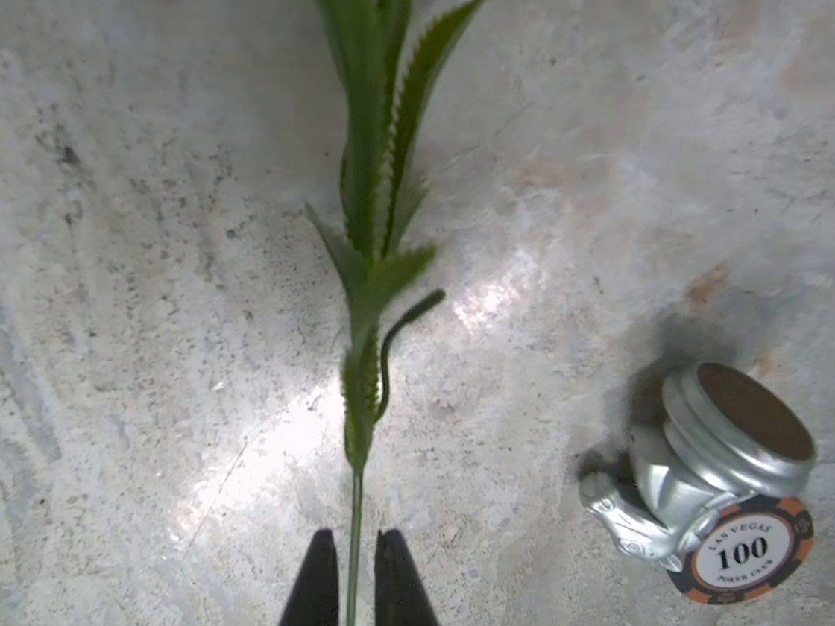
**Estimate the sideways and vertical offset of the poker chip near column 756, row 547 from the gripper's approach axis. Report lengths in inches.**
The gripper should go 4.5 inches right and 1.6 inches down.

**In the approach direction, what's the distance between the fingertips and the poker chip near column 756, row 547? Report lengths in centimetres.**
It's 3.4 centimetres.

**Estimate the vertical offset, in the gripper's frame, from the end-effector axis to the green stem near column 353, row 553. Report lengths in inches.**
The TCP, moving up or down in the gripper's own frame to center on the green stem near column 353, row 553, needs to go 1.5 inches down.

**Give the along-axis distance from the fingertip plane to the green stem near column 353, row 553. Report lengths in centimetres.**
Around 2.9 centimetres to go.

